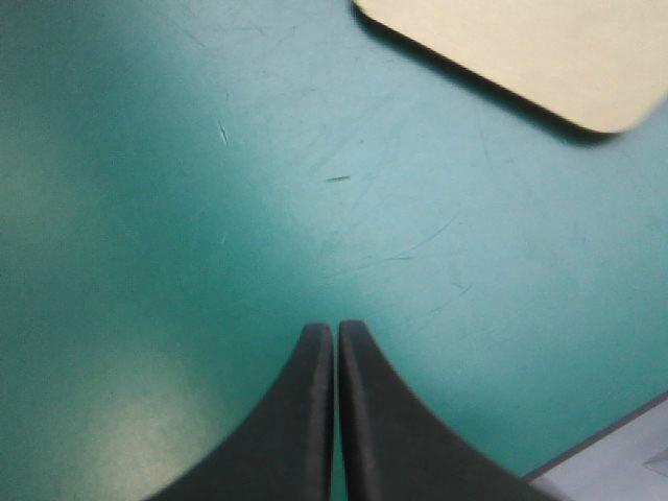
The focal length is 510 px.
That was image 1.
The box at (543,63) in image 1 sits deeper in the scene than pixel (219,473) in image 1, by one hundred fifty-four millimetres.
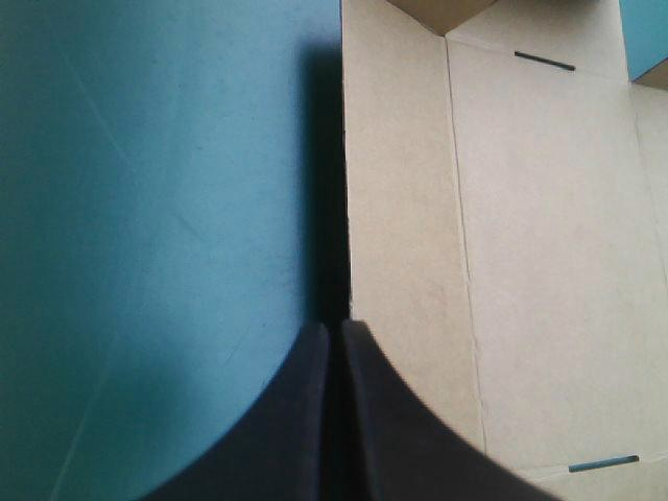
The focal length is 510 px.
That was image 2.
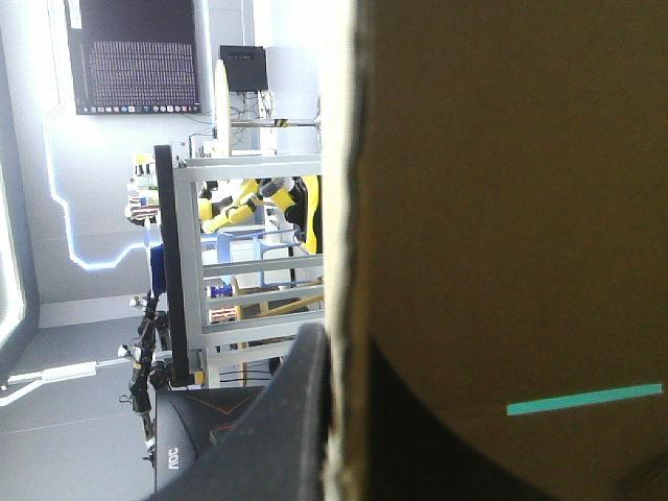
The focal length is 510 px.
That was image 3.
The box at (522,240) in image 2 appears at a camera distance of three hundred thirty-eight millimetres.
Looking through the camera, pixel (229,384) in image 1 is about two hundred one millimetres away.
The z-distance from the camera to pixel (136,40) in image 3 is five thousand three hundred thirty-six millimetres.
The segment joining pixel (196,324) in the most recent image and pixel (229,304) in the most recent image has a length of nine hundred ninety-two millimetres.
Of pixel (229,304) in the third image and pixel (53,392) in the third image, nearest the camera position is pixel (229,304) in the third image.
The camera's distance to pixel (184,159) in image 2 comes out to two hundred sixty-one millimetres.
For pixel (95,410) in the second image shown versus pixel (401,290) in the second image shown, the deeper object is pixel (401,290) in the second image shown.
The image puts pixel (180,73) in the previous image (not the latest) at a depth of two hundred seventy-one millimetres.
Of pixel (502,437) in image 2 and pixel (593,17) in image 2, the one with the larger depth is pixel (593,17) in image 2.
